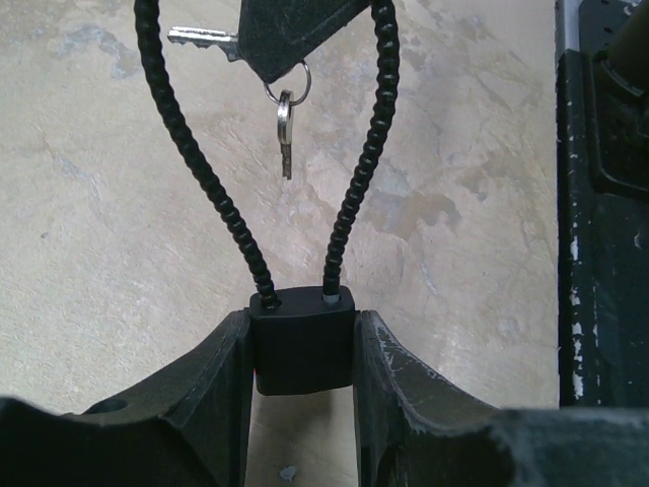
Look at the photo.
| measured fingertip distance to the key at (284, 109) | 6.9 centimetres |
